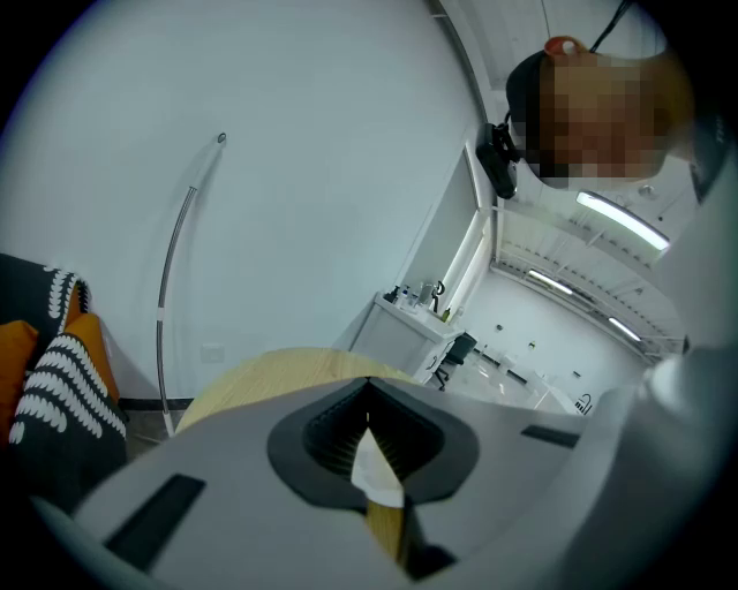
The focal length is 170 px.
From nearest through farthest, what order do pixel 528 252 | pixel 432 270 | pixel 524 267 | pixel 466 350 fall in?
pixel 432 270, pixel 466 350, pixel 528 252, pixel 524 267

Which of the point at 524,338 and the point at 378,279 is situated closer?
the point at 378,279

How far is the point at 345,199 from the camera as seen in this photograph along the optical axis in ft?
2.17

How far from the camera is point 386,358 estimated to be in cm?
101.3

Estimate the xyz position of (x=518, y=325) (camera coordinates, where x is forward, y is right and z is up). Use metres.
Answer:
(3.664, 3.890, -0.809)

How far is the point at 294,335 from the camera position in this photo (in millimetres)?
795

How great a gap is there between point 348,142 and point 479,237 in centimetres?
272.8

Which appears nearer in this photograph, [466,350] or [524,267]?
[466,350]

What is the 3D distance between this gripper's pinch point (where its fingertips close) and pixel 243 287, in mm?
622

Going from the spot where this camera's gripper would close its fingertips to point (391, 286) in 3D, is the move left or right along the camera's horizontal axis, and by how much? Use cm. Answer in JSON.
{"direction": "right", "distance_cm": 15.1}

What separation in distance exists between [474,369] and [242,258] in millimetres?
4047

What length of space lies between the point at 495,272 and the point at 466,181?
134.74 inches

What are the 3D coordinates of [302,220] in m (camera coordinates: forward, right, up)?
(0.583, -0.239, 0.269)

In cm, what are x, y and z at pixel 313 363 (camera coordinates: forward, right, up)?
(37.9, -12.9, -16.1)

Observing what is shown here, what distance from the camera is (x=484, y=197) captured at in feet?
6.61

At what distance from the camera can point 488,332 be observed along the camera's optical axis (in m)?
4.07

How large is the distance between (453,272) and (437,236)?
99.5 cm

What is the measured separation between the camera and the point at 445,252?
2045 millimetres

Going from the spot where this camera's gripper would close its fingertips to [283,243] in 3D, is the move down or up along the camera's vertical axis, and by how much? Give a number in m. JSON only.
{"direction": "up", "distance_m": 0.235}

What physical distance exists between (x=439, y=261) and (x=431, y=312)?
703 millimetres

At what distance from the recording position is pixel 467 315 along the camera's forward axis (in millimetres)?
4397

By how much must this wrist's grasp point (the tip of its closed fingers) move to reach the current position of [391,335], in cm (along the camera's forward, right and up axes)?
(91.1, 13.0, -19.6)

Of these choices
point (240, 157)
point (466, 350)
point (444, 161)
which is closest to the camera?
point (240, 157)

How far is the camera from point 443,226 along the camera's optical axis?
1.69m

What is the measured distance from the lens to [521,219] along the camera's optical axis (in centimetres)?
223.3

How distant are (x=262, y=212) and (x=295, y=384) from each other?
509 millimetres

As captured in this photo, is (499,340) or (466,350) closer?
(466,350)
